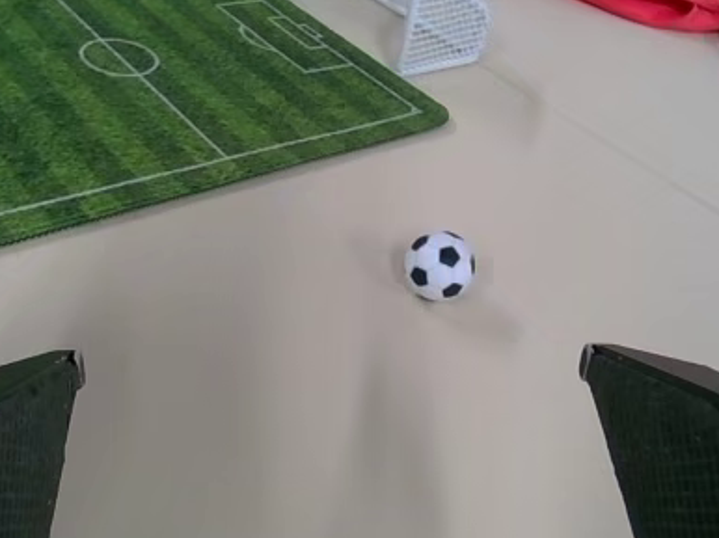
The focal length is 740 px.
How wide should I open the fingers to get around the soccer ball? [inches] Answer: 0.9
